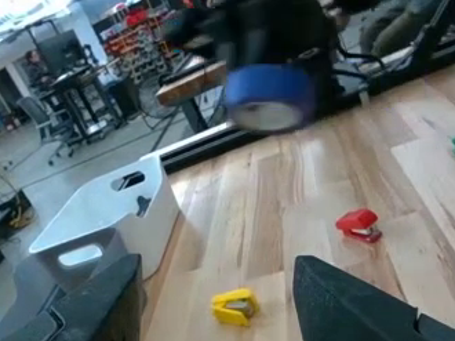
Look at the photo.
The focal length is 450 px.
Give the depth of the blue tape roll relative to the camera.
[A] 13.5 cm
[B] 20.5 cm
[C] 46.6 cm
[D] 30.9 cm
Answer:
[D] 30.9 cm
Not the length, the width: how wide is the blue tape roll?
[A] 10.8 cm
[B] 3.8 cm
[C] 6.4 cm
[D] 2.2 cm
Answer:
[C] 6.4 cm
